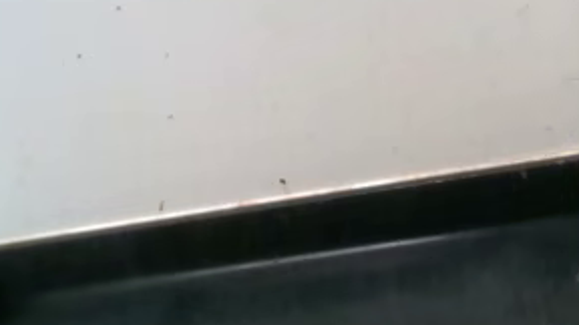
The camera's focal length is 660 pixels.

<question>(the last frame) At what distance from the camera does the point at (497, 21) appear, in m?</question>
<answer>Depth: 0.466 m.</answer>
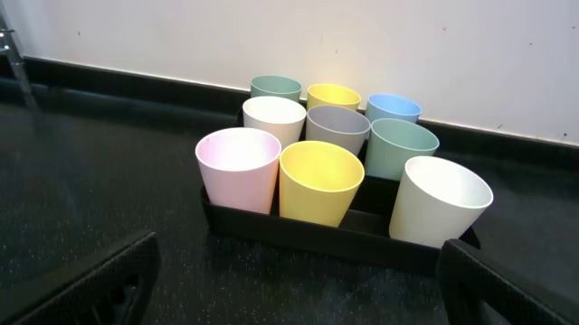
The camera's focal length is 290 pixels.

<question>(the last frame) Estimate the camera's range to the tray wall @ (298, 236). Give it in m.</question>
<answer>The depth is 0.271 m.</answer>
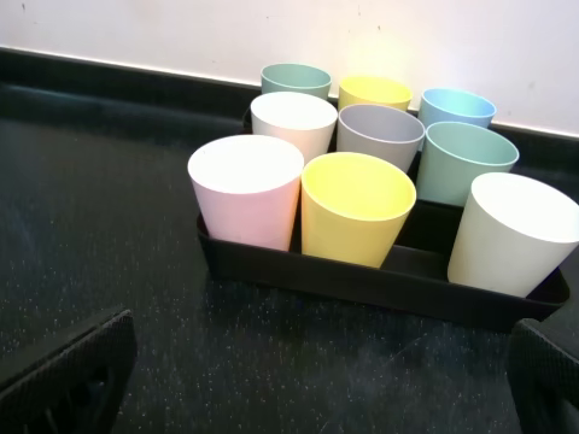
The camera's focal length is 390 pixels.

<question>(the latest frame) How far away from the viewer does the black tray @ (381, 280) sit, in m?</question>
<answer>It's about 0.261 m away.</answer>
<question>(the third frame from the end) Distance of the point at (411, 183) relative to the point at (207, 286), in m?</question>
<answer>Approximately 0.180 m.</answer>
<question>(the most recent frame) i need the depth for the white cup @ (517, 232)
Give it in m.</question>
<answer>About 0.226 m.</answer>
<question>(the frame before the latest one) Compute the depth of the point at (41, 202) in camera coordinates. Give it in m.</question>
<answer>About 0.303 m.</answer>
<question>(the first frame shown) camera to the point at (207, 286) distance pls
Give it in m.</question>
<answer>The camera is 0.527 m from the point at (207, 286).</answer>
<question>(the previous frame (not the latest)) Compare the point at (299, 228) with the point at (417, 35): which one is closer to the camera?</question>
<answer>Should be the point at (299, 228).</answer>
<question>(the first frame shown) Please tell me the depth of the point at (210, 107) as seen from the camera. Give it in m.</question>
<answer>Close to 0.521 m.</answer>
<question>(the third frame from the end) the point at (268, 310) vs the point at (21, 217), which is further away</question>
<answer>The point at (21, 217), by depth.</answer>
